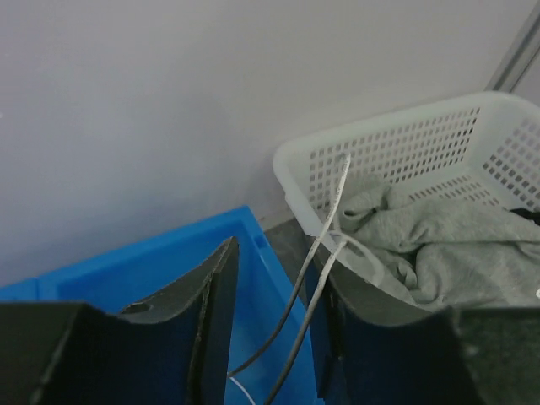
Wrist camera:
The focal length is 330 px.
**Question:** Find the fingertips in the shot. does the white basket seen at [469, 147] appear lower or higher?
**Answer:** Higher

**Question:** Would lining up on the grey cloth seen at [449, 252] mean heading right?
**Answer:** yes

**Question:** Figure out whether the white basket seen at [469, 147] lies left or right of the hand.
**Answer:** Right!

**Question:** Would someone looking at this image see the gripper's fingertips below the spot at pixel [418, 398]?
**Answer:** No

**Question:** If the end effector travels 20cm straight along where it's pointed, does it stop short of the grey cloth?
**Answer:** no

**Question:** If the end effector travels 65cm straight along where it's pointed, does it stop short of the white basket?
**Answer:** no

